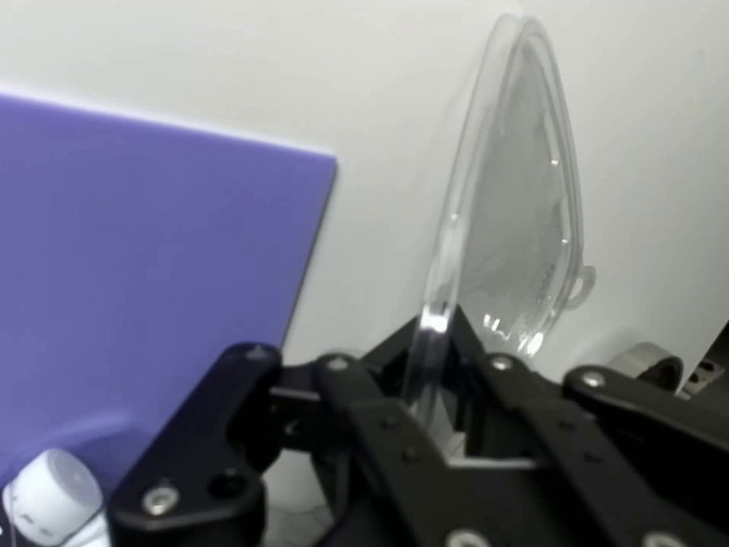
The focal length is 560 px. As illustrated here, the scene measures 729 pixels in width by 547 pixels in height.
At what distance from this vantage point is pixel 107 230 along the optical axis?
0.445ft

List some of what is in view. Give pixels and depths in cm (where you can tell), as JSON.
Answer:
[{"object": "white table", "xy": [700, 114], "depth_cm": 28.7}, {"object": "clear lid", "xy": [519, 182]}]

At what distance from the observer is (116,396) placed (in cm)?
16.0

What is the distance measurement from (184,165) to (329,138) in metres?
0.045

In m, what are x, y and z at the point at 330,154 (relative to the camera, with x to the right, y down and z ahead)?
(-0.010, -0.036, 0.167)

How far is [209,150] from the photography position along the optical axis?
0.142 metres

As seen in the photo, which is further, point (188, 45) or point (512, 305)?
point (512, 305)

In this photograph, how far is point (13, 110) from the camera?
0.112m

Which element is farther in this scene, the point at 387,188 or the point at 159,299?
the point at 387,188

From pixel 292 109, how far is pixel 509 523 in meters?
0.115

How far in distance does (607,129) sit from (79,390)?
0.226 meters

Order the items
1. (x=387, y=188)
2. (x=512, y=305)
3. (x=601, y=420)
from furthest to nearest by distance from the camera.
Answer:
(x=512, y=305), (x=387, y=188), (x=601, y=420)

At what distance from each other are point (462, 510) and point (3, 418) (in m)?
0.128

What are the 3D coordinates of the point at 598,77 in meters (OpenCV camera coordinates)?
(0.092, -0.077, 0.225)

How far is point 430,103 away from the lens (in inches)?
7.11

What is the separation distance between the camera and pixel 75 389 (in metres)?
0.151

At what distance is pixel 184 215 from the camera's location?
0.480ft

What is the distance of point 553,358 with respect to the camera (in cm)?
31.2
